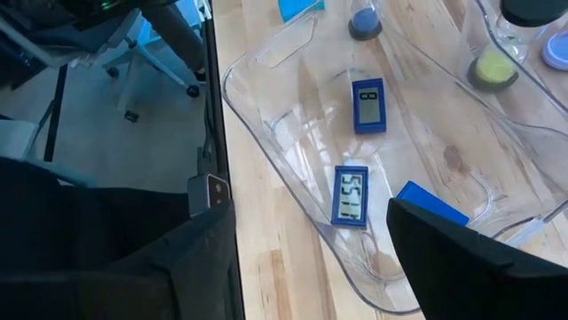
Give me the signed offset of the blue rectangle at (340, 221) from the camera along each of the axes x right, y down, z forward, in cm.
Answer: (5.0, 6.1, 28.6)
Using a camera-centered coordinate system with x right, y down, z forward, where is the small blue clock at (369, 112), in cm?
Answer: (8.9, -5.4, 32.1)
